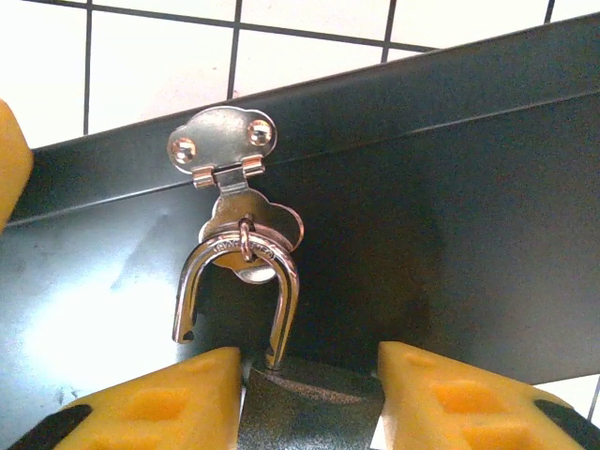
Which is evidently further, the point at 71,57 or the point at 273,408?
the point at 71,57

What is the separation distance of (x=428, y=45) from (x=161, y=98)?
0.18m

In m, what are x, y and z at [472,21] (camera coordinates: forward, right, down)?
(0.238, 0.112, -0.135)

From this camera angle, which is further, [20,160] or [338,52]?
[338,52]

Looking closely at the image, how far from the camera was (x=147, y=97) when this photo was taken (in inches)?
9.99

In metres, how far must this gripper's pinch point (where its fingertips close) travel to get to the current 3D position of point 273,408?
0.02

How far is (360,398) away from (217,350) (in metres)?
0.04

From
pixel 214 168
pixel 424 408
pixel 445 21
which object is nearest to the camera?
pixel 424 408

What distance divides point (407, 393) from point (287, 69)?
227mm

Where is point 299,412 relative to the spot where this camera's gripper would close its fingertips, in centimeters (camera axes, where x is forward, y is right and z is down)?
(-1.7, -0.2, 0.3)

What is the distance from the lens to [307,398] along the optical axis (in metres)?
0.08

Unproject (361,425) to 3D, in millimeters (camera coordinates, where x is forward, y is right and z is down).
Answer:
(76, 13, 41)

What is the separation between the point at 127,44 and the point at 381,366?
26.2 centimetres

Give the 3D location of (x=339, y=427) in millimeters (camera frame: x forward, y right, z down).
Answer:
(77, 8, 42)

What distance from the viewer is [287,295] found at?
0.08 m

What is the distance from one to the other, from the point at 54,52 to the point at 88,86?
1.23 inches

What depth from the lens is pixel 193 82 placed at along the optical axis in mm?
251

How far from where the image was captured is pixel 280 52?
0.806ft

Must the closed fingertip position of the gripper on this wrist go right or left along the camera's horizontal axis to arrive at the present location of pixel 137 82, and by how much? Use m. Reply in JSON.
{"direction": "left", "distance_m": 0.114}

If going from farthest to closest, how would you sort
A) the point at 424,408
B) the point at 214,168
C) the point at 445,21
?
the point at 445,21 → the point at 214,168 → the point at 424,408

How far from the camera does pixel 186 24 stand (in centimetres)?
24.5

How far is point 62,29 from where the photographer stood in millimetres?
248

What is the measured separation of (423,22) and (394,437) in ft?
0.81

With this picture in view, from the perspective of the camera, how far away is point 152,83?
25.2 cm

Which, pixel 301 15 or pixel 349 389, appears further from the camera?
pixel 301 15

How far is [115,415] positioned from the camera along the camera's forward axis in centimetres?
6.2

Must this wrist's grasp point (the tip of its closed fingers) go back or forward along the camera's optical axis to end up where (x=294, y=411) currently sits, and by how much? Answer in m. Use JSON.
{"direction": "back", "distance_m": 0.018}
